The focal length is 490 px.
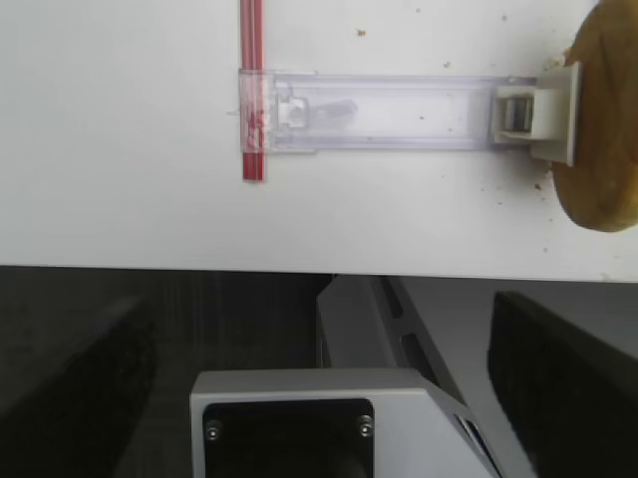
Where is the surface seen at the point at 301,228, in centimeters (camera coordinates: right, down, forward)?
(-1.0, 0.6, 24.8)

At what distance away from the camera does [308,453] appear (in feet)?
0.658

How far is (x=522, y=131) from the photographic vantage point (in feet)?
0.685

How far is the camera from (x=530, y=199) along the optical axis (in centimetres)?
24.6

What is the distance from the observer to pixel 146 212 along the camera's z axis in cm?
24.6

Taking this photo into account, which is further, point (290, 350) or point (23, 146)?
point (290, 350)

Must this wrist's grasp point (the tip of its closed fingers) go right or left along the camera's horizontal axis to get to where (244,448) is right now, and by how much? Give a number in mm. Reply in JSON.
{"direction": "left", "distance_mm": 37}

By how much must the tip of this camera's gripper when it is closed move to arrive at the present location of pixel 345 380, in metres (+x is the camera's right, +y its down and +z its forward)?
(0.012, 0.055, 0.126)

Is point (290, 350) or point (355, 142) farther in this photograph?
point (290, 350)

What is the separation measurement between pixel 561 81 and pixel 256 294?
78.9 cm

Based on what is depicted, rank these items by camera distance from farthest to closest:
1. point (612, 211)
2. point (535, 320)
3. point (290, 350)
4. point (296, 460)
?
1. point (290, 350)
2. point (296, 460)
3. point (612, 211)
4. point (535, 320)

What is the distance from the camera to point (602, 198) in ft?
0.569

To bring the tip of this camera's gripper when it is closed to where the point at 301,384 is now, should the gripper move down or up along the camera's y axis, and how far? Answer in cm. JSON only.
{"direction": "down", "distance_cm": 5.6}

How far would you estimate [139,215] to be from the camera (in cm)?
24.6

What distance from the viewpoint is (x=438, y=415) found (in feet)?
0.788

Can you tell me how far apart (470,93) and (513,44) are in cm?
2.9

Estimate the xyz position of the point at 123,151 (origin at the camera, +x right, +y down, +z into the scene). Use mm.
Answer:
(-96, -31, 240)

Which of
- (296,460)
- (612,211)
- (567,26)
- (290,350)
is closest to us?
(612,211)

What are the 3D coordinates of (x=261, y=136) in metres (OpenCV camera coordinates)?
(-0.029, -0.039, 0.238)

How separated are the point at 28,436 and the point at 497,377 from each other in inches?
3.25

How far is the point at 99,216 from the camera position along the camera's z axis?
246 mm

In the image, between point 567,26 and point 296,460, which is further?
point 567,26

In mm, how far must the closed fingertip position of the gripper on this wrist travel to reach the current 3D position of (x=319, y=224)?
128

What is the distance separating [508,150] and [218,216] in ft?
0.483

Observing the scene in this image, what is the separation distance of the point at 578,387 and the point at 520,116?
0.156 m

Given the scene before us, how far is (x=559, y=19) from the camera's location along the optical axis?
0.751 ft

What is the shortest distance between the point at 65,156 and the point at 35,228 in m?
0.040
